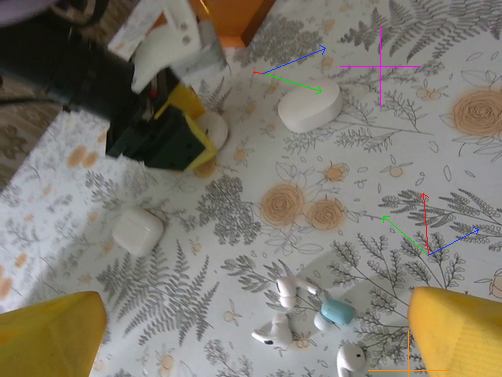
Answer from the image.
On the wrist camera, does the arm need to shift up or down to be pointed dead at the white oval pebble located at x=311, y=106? Up.
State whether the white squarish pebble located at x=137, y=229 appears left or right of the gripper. Left.
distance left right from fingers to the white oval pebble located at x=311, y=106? 53 millimeters to the right.
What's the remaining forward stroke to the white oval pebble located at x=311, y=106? 211 millimeters.
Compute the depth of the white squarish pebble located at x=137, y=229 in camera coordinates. 314 millimeters.
